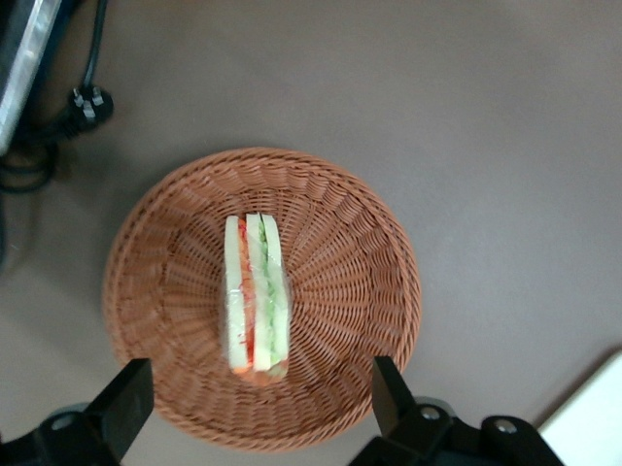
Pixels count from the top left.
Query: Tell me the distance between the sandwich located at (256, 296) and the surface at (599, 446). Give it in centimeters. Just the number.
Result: 45
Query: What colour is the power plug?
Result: The power plug is black.
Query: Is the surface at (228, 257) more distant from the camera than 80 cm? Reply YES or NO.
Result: NO
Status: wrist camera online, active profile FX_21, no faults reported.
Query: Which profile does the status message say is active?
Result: FX_21
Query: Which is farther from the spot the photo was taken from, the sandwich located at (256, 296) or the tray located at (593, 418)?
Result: tray
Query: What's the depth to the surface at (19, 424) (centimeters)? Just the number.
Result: 41
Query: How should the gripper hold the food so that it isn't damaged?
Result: Gently, without squashing it.
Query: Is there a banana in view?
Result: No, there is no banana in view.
